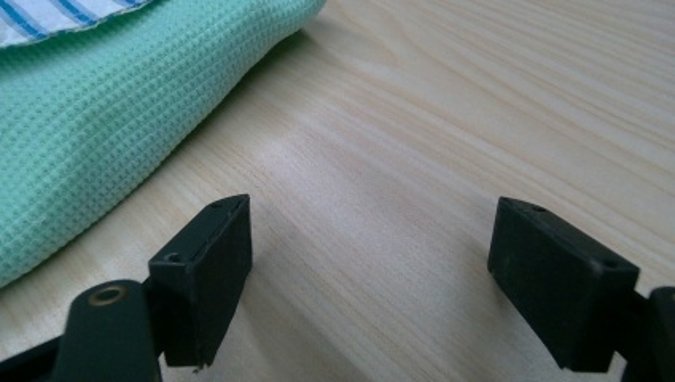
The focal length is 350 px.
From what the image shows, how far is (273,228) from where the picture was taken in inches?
4.39

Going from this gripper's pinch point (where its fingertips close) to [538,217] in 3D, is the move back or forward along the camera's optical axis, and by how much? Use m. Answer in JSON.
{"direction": "back", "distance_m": 0.037}

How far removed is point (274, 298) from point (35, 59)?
0.102 metres

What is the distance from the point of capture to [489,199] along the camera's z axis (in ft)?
0.382

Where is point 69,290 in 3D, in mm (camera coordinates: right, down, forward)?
(-79, 30, 102)

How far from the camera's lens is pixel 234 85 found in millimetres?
135

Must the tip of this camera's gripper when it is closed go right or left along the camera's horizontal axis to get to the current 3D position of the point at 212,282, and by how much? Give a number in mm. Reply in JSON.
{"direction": "left", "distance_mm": 33}

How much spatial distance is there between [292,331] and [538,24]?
174 mm

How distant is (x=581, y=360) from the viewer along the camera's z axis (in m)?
0.063

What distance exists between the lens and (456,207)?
11.5cm

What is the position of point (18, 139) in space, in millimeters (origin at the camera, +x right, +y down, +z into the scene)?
(-90, -14, 97)

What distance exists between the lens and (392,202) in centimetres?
11.6

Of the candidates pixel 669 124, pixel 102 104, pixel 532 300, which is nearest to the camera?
pixel 532 300

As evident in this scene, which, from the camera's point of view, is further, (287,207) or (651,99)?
(651,99)

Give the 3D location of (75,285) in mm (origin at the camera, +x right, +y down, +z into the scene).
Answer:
(-78, 28, 102)

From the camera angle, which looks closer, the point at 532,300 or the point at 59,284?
the point at 532,300

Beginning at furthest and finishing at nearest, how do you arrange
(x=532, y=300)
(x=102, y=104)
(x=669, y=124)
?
1. (x=669, y=124)
2. (x=102, y=104)
3. (x=532, y=300)

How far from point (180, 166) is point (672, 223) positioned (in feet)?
0.546

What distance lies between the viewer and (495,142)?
128 mm

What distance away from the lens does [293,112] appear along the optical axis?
0.445 ft

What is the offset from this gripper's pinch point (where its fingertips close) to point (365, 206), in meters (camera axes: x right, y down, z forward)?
(0.001, -0.001, 0.003)

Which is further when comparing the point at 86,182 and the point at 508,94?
the point at 508,94

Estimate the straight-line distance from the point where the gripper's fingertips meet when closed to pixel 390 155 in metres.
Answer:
0.026

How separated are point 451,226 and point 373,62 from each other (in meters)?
0.080

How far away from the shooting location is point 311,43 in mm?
156

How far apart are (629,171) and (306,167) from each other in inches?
4.52

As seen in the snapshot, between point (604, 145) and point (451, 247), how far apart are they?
7.5cm
